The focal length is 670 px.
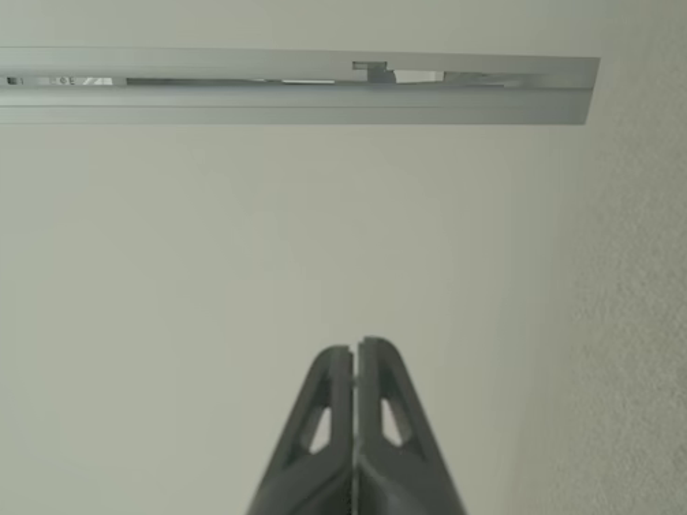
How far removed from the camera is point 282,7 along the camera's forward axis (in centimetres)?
55.9

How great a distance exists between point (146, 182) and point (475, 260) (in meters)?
0.329

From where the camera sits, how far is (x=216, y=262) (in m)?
0.670

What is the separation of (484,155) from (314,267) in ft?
0.637

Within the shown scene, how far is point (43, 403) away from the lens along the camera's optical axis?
76.0 centimetres

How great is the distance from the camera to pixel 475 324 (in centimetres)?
72.7

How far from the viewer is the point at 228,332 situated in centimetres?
70.9

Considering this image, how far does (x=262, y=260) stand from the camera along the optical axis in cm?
66.7

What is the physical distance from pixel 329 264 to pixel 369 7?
23.9 centimetres

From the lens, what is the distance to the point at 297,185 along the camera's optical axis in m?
0.630

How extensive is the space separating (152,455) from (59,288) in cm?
24.6

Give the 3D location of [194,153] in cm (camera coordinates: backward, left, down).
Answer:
(-61.9, 13.6, -9.4)

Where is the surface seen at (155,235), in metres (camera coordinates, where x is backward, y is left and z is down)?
(-0.656, 0.184, -0.021)

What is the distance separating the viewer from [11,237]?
655 millimetres

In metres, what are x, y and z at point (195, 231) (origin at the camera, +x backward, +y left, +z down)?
(-0.655, 0.144, -0.025)

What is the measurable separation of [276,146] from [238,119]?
0.041 meters

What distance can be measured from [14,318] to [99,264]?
0.398ft

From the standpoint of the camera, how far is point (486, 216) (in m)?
0.659
